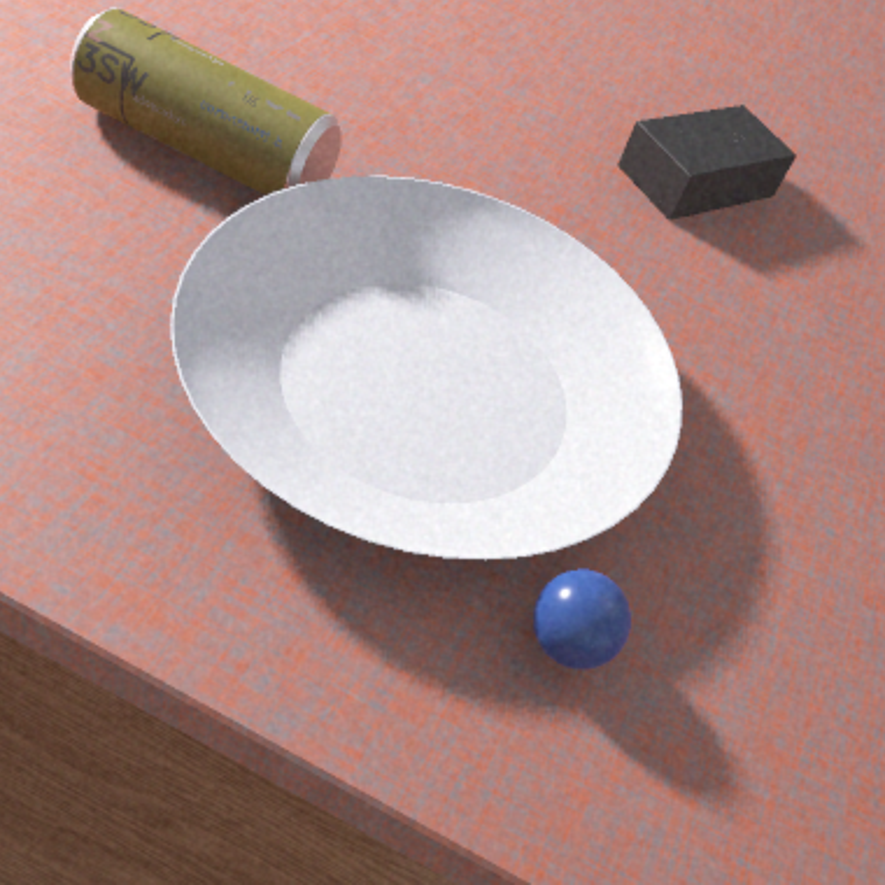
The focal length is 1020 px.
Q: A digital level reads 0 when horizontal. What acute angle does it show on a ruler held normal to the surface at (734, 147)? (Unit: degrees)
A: 90
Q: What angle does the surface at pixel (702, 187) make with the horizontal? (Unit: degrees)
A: 89
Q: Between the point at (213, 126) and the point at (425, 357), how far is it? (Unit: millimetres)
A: 159
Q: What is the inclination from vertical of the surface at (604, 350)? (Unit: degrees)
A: 59
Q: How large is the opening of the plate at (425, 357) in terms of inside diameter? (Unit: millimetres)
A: 236
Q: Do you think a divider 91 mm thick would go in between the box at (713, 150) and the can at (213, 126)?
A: Yep.
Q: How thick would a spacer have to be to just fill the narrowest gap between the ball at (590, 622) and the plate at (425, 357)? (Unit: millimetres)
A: 10
